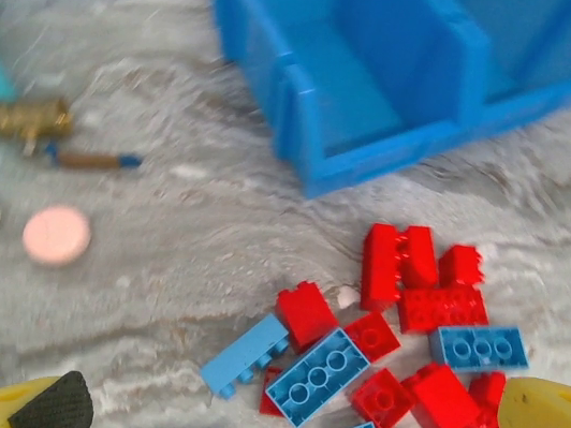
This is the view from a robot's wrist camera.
### In a left-right mirrored copy of the photo, which side of the legos located at (317, 375) is the pink disc located at (56, 234) on, left or right?
Right

### To keep a tool well away from the pink disc located at (56, 234), on which side of the legos located at (317, 375) should it wait, right or left in the image?
Right

